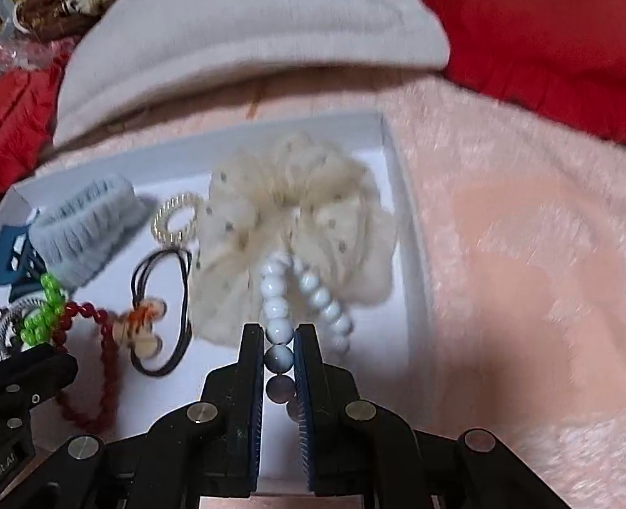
The spot at x=480, y=112 appears at a camera distance of 24.0 centimeters.
As for the spot at x=520, y=402 and the spot at x=420, y=81, the farther away is the spot at x=420, y=81.
The z-distance from the camera to the spot at x=35, y=309 is 22.1 centimeters.
The depth of the spot at x=217, y=458 is 7.1 centimeters.
Relative to the camera, the spot at x=30, y=108 is deeper than the spot at x=388, y=15 by 6.8 centimeters.
